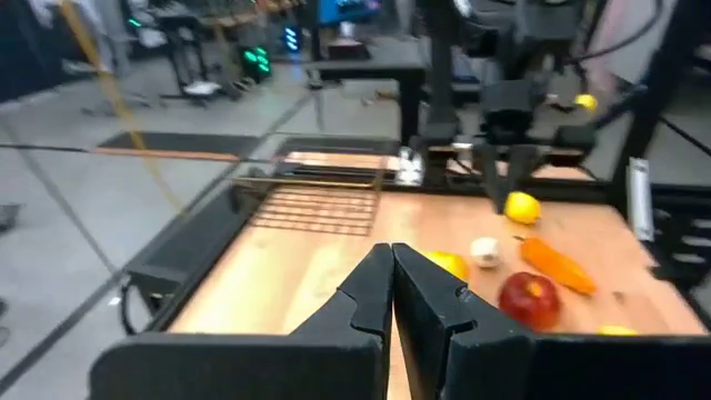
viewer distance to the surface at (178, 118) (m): 3.99
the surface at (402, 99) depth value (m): 1.24
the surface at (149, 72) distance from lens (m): 5.22
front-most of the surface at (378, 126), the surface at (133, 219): surface at (133, 219)
